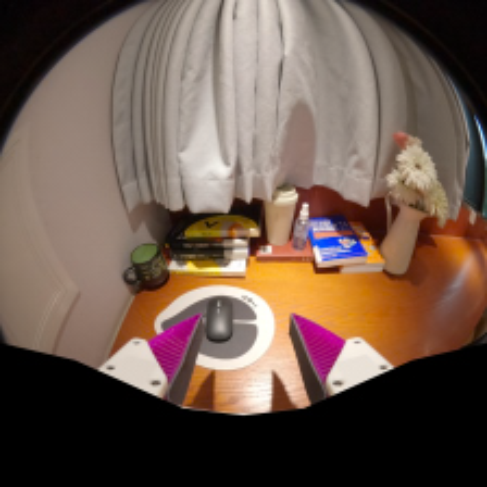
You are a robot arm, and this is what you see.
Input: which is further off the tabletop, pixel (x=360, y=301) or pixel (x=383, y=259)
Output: pixel (x=383, y=259)
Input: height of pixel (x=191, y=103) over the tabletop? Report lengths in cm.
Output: 41.3
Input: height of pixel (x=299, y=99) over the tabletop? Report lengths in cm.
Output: 41.2
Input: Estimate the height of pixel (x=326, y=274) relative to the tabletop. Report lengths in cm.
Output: 0.0
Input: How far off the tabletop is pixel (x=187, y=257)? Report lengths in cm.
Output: 3.4
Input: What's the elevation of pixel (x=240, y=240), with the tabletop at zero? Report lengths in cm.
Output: 7.3
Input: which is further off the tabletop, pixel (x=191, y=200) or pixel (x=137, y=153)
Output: pixel (x=137, y=153)
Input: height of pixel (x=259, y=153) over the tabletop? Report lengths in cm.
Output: 29.3
